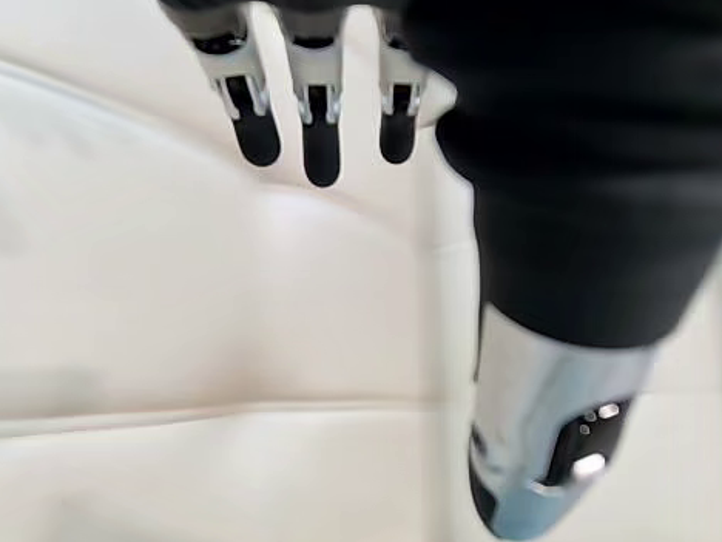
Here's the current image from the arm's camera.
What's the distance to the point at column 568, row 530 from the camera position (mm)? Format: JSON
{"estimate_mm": 487}
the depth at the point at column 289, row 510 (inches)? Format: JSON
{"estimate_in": 15.0}
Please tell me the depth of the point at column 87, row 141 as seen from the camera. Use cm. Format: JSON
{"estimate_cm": 28.3}
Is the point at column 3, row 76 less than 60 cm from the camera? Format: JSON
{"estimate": true}
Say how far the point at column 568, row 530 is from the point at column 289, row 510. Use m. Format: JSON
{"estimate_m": 0.298}
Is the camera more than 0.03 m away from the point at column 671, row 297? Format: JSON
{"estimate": true}
